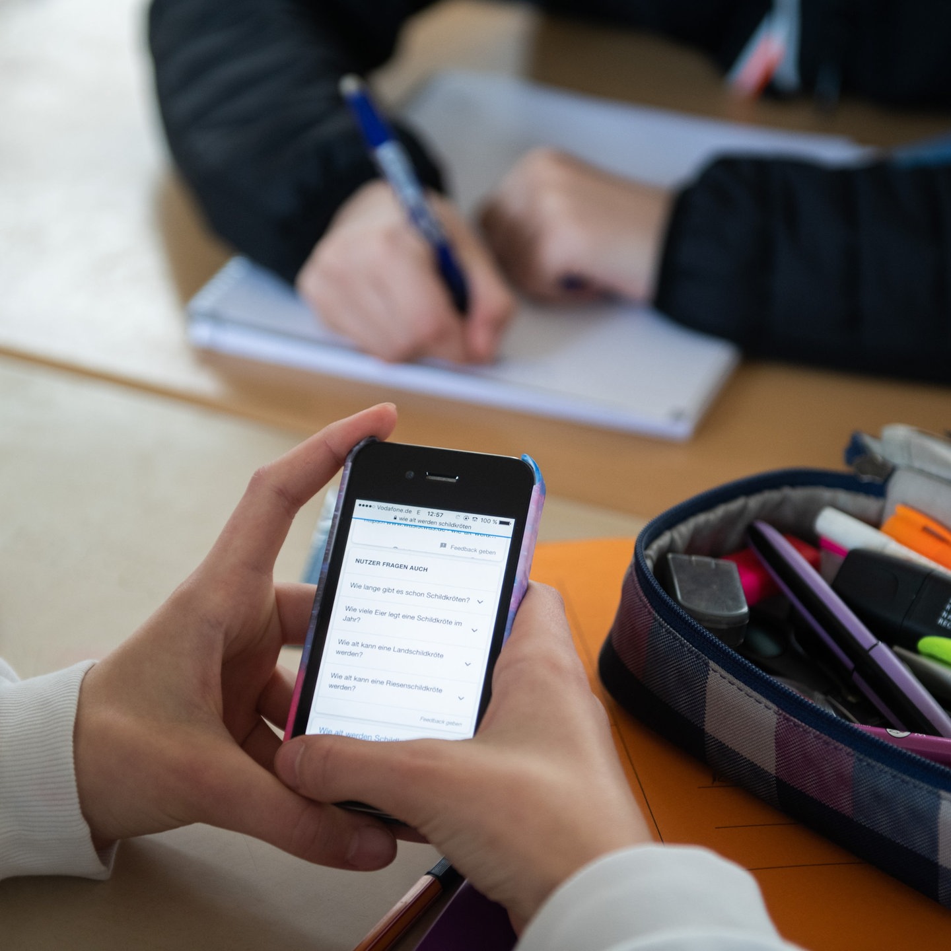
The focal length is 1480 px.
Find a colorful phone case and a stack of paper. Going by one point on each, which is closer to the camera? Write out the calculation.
Colorful phone case: at (333, 529), depth ≈ 47.7 cm
Stack of paper: at (540, 339), depth ≈ 69.0 cm
Compare the depths: 47.7 < 69.0
Closer: colorful phone case
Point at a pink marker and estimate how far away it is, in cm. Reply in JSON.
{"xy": [760, 574], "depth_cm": 50.9}
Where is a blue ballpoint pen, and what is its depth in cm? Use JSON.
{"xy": [405, 185], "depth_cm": 68.0}
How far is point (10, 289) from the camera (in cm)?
71.7
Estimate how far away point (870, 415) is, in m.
0.659
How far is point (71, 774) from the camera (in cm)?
44.4
